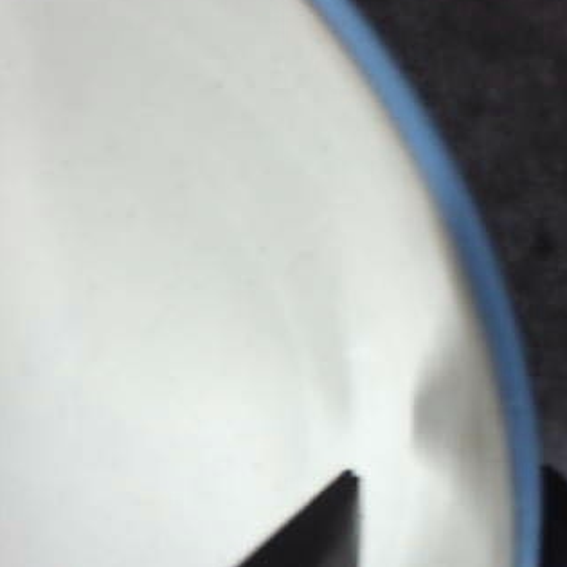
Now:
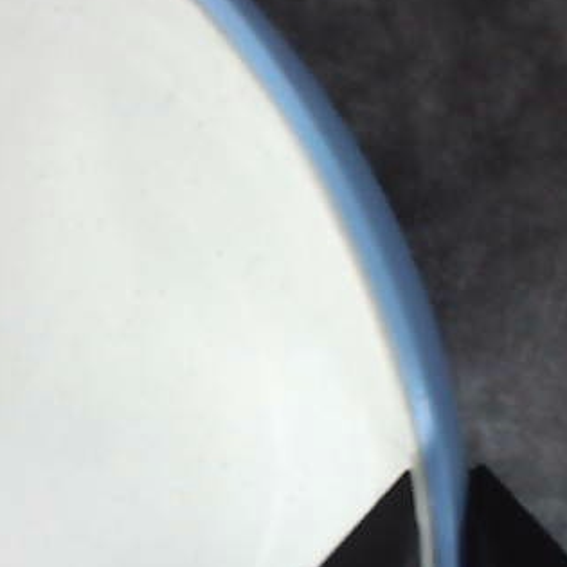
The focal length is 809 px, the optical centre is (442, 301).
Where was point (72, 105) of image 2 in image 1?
out of view
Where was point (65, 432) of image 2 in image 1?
out of view
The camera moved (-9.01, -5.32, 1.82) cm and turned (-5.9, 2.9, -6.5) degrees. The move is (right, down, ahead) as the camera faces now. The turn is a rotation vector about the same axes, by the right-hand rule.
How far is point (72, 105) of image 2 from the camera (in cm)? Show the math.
In image 1: out of view, so can't triangulate
Estimated depth: about 14.9 cm
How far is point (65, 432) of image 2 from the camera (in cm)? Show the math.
In image 1: out of view, so can't triangulate
Estimated depth: about 17.8 cm
